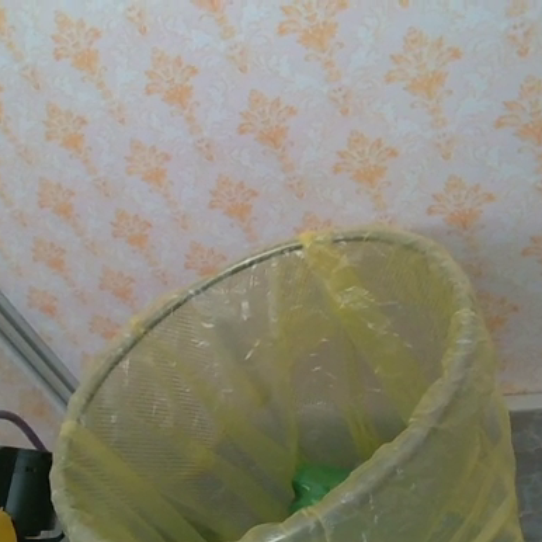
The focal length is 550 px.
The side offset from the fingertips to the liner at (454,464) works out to 68 mm to the right.
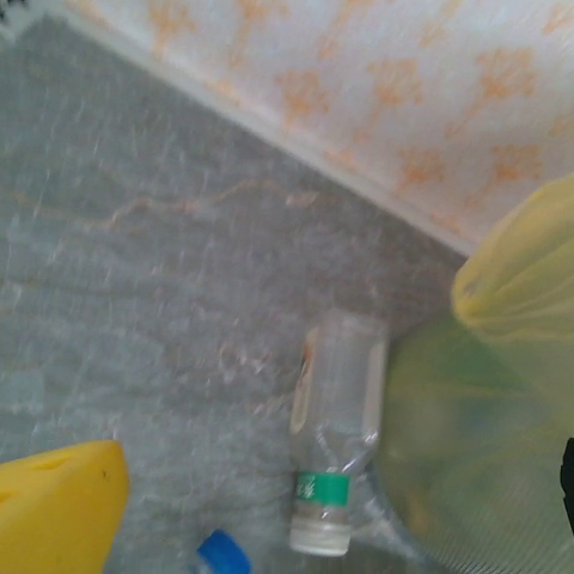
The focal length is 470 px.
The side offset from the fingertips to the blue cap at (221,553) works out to 69 mm to the left.
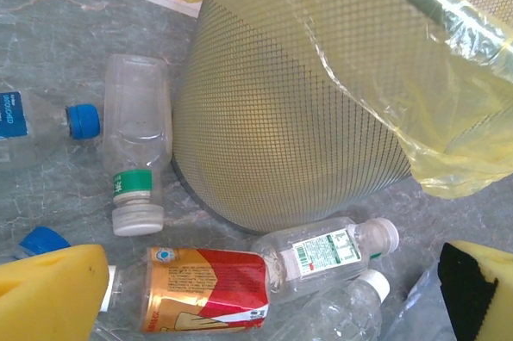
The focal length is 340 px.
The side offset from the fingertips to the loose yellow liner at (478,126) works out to 94 mm to the right.
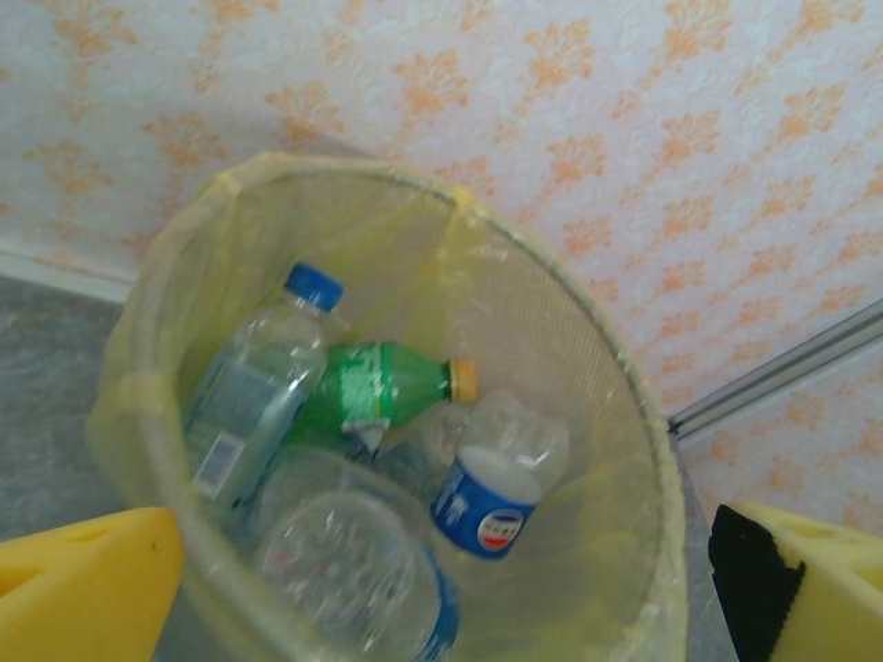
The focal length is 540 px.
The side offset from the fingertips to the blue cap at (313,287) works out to 74 mm to the left.
